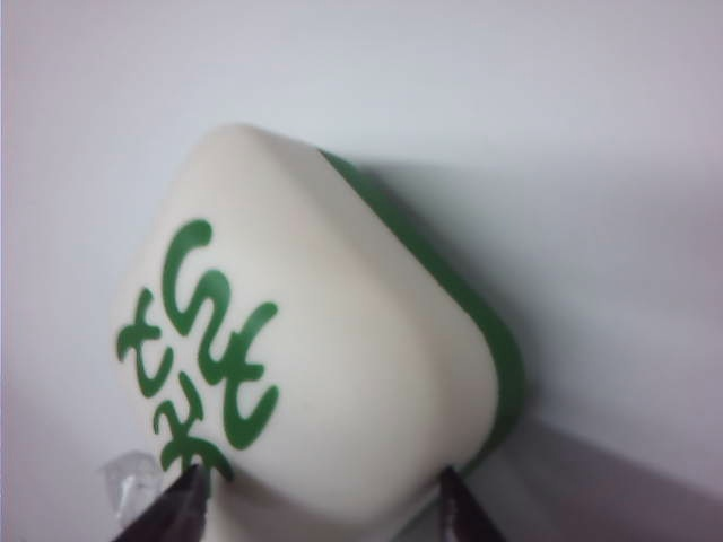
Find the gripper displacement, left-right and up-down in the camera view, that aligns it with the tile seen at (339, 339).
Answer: right: 0.1 inches, then up: 0.8 inches
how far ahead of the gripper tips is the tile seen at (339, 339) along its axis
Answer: 0.6 inches
